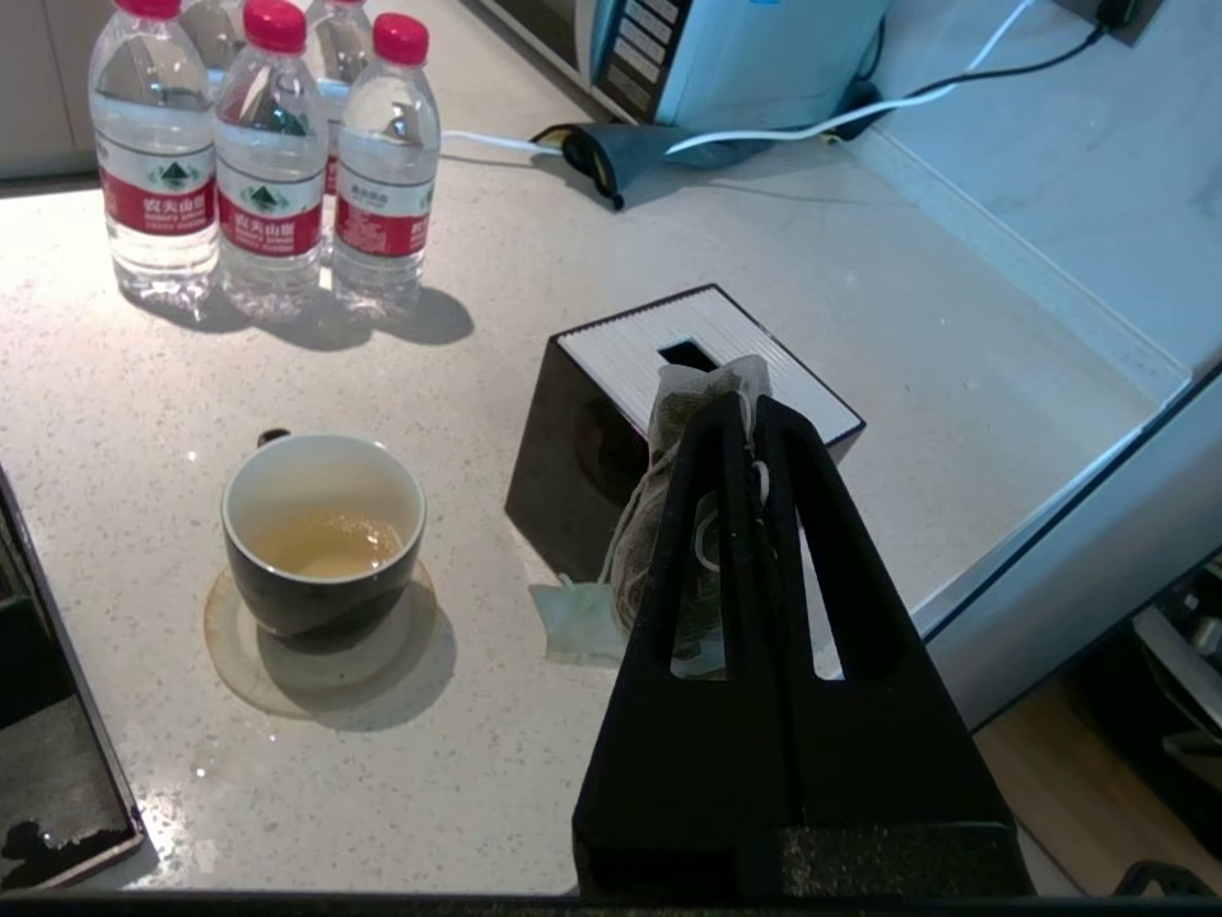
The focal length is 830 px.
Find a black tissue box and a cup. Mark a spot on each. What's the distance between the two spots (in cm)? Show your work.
Black tissue box: pixel (582, 454), depth: about 45.1 cm
Cup: pixel (311, 473), depth: about 42.5 cm
Difference in the image plane: about 13.7 cm
Depth difference = 45.1 - 42.5 = 2.6 cm
Straight-line distance = sqrt(difference in the image plane^2 + depth difference^2) = sqrt(13.7^2 + 2.6^2) = 13.9 cm
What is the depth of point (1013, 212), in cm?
95.4
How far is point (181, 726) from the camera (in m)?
0.404
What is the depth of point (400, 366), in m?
0.596
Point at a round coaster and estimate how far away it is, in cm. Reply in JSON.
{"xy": [299, 683], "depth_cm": 43.5}
